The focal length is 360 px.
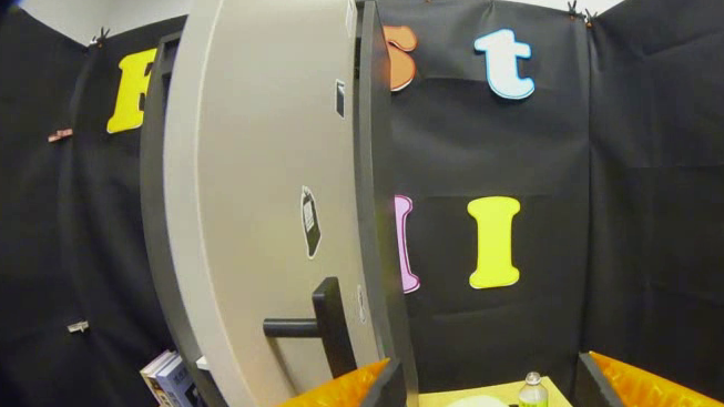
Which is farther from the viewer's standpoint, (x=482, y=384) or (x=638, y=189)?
(x=482, y=384)

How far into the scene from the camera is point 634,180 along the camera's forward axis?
757mm

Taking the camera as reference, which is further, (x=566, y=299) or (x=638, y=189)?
(x=566, y=299)

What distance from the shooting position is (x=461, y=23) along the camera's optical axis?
0.96 metres

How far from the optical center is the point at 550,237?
95.3 cm

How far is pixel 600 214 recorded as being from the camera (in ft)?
2.95

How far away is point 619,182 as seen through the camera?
818mm

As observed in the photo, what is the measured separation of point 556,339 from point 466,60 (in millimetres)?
1042

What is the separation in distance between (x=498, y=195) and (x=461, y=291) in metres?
0.33

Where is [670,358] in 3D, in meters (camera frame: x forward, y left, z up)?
(0.579, -0.718, -0.465)

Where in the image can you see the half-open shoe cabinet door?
(259, 161)

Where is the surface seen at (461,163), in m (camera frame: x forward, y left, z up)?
(0.971, -0.271, 0.128)

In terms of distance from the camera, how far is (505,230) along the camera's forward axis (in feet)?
3.17

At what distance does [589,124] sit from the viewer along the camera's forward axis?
3.052 ft

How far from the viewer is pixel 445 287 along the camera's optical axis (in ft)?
3.25

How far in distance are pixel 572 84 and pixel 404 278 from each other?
0.85 m

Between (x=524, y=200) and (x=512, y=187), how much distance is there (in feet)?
0.18
